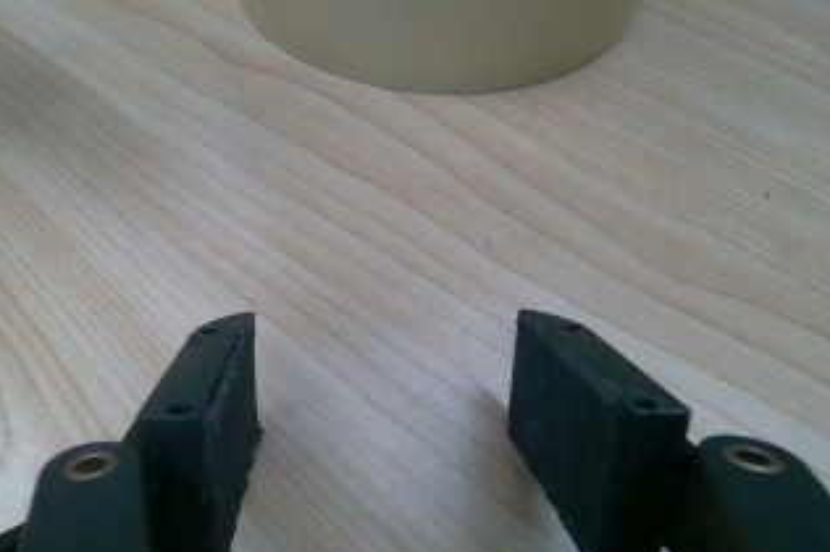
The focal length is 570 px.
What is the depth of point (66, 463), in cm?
6.2
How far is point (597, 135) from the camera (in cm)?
14.9
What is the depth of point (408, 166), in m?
0.144
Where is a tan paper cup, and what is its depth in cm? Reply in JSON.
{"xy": [405, 46], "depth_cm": 14.7}
